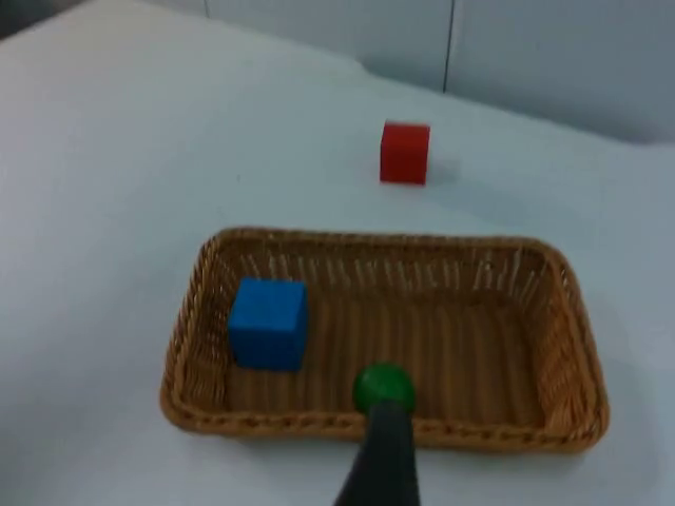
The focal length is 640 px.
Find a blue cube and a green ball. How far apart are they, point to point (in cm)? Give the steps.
Blue cube: at (268, 316), depth ≈ 46.5 cm
Green ball: at (381, 382), depth ≈ 44.1 cm
Offset across the image ≈ 9.1 cm
Depth offset = 46.5 - 44.1 = 2.4 cm
Distance = √(offset across the image² + depth offset²) = √(9.1² + 2.4²) = 9.4 cm
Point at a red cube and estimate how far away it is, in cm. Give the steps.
Pixel: (404, 148)
Opposite edges: (401, 183), (406, 123)
Span in the image = √((406 - 401)² + (183 - 123)²) = 60 px
True span ≈ 6.3 cm
Distance from the camera = focal length · true span / span in the image = 640 · 6.3 / 60 = 67.2 cm
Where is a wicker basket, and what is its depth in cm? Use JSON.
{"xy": [481, 316], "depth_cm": 53.7}
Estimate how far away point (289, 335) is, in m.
0.46
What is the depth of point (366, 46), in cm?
88.7
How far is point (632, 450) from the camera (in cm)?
46.0
